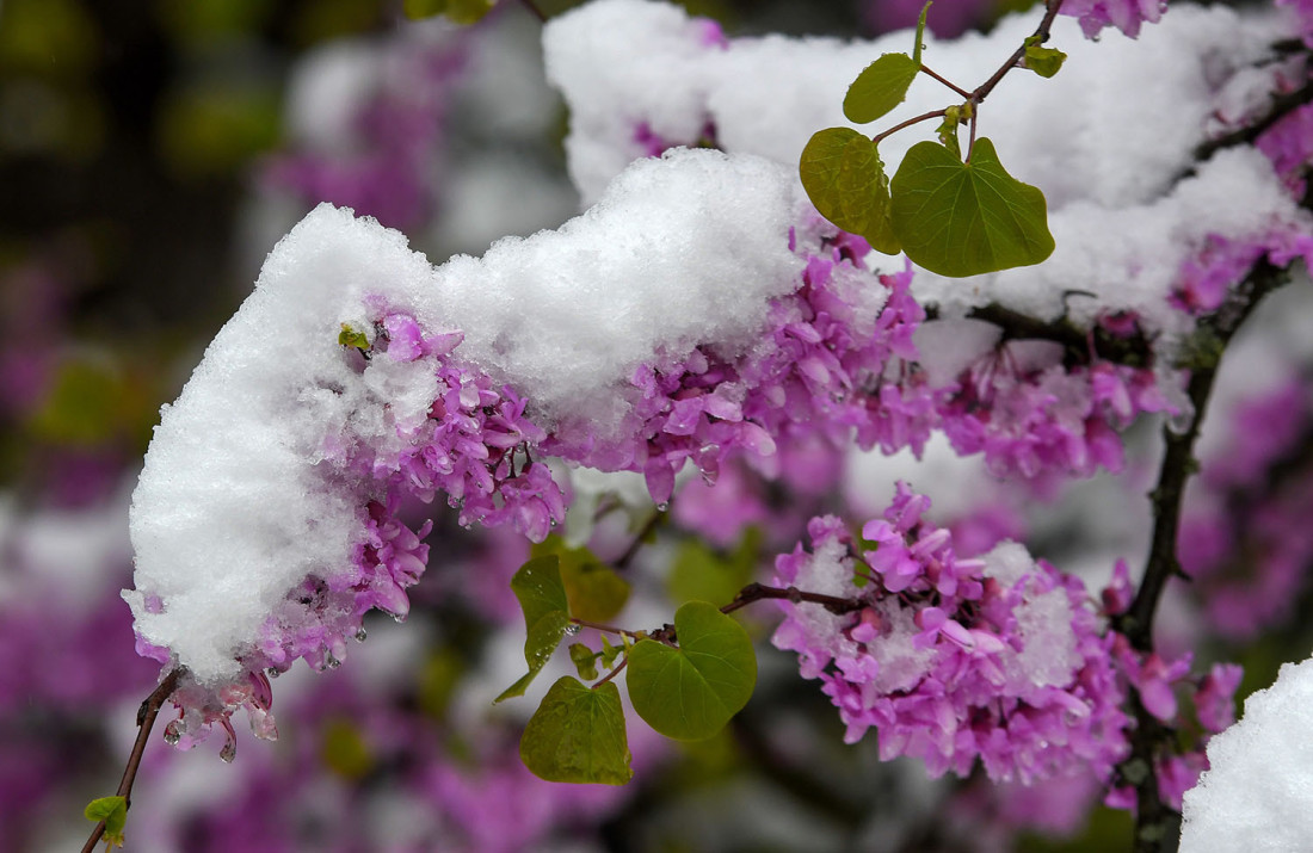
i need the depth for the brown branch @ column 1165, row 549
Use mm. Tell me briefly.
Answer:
Close to 446 mm.
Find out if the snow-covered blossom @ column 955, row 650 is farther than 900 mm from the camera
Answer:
no
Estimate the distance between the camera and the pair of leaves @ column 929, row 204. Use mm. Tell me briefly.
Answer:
Approximately 349 mm.
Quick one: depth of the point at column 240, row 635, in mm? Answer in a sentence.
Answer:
It's 341 mm away.
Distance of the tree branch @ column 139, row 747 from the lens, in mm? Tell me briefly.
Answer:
Roughly 330 mm from the viewpoint.
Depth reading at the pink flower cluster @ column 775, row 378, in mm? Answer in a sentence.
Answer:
The depth is 377 mm.
